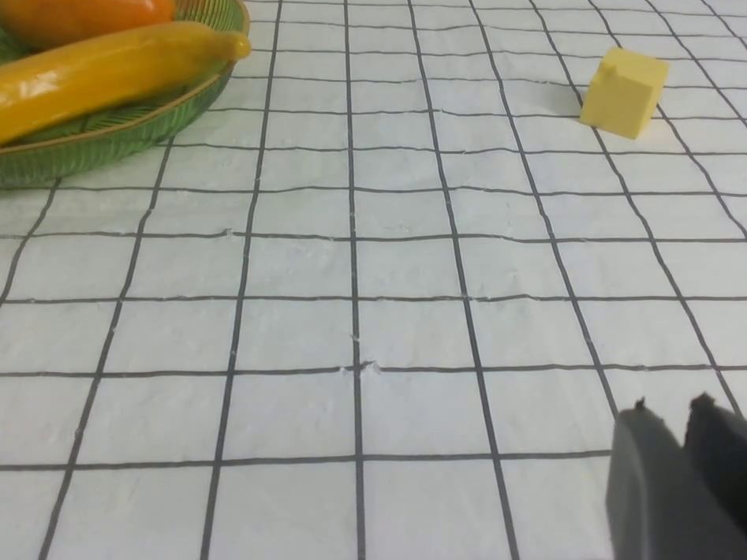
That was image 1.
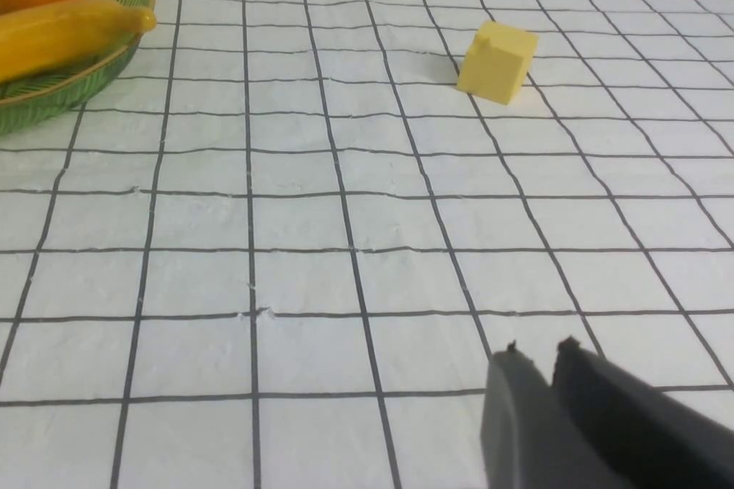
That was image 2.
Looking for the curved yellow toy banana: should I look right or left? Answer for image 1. left
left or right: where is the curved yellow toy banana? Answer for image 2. left
